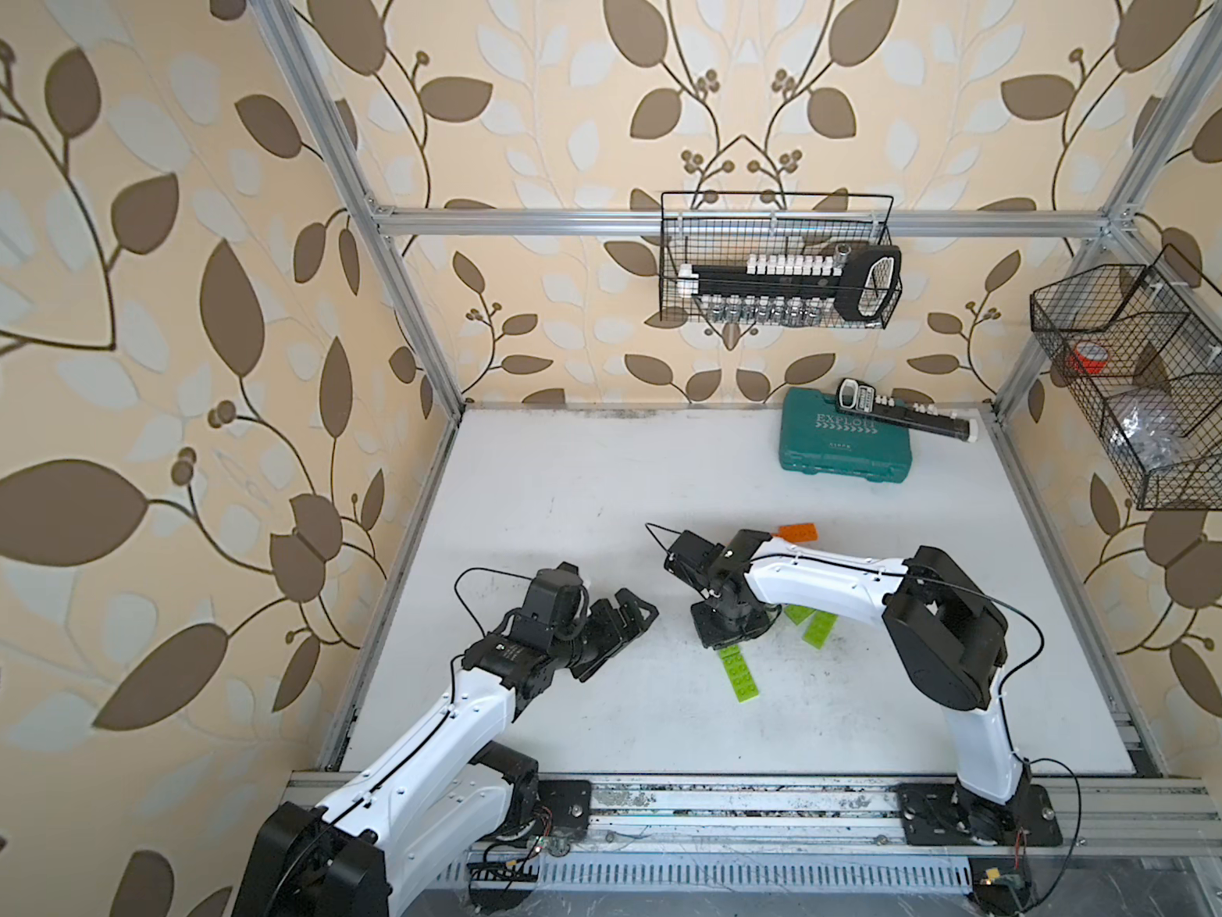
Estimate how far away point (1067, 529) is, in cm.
107.6
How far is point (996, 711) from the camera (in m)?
0.564
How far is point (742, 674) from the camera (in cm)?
87.2
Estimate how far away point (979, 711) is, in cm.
52.7
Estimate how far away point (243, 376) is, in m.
0.699
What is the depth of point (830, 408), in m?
1.157
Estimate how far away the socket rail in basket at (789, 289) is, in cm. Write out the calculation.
Real size ≈ 10.4 cm
Endpoints: (789, 255), (789, 323)
Size in the image = 323 − 255 = 68 px
Focal length ≈ 570 px
Depth = focal length × real size / size in the image = 570 × 10.4 / 68 = 87.2 cm
